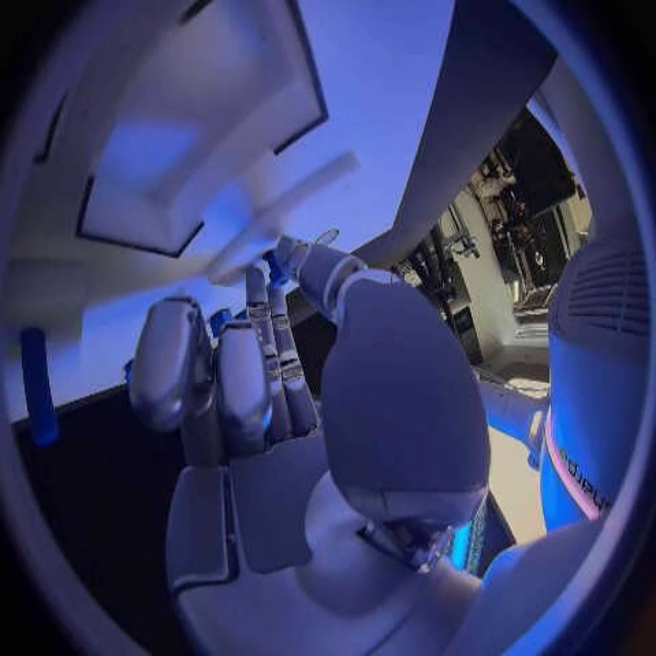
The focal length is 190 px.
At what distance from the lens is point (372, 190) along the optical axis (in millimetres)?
128

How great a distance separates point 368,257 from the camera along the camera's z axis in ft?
1.062

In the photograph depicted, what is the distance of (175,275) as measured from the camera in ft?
0.291

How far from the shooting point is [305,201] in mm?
98

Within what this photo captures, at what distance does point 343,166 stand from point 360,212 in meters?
0.067

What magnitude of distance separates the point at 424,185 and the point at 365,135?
12.2 centimetres

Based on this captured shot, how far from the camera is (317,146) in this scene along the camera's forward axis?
6.9 cm

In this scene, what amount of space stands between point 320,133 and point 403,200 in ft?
0.467

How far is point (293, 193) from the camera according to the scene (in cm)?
8.8

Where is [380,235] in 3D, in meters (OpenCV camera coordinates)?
(0.081, -0.104, 0.245)

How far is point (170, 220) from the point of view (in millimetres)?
43

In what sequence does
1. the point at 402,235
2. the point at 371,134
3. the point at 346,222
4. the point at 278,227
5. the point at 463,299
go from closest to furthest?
the point at 371,134 < the point at 278,227 < the point at 346,222 < the point at 402,235 < the point at 463,299

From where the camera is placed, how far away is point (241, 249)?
103 millimetres

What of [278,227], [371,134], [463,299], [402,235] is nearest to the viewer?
[371,134]

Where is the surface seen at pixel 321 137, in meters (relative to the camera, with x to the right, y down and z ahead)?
(-0.001, -0.067, 0.065)

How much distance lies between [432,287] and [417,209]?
1.377 ft

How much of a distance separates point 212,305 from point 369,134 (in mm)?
159

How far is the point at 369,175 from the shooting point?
108mm

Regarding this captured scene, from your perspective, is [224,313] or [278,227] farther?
[224,313]

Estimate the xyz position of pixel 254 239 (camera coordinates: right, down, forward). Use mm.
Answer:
(-42, -42, 103)

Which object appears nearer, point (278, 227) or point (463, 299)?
point (278, 227)

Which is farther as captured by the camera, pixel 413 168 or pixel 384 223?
pixel 384 223

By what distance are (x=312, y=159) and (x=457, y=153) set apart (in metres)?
0.151
